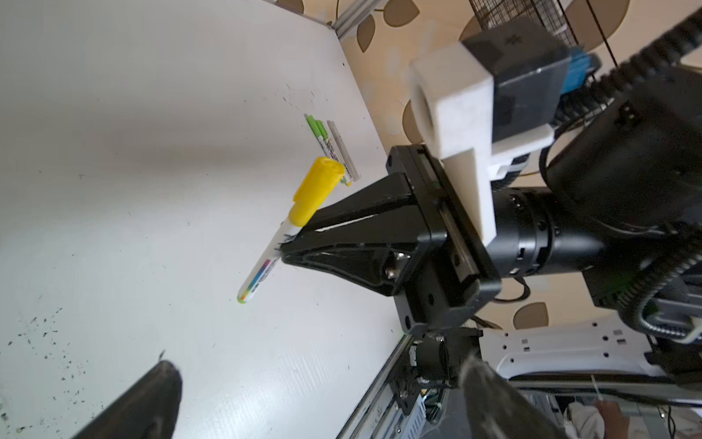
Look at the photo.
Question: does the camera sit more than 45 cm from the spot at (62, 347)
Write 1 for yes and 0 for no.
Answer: 0

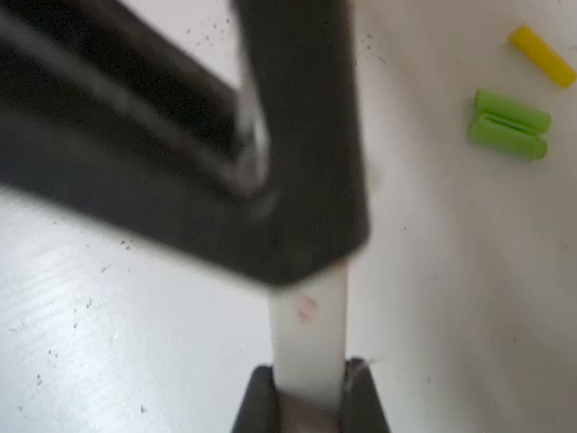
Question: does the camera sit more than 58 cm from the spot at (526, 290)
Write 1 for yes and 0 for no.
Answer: 0

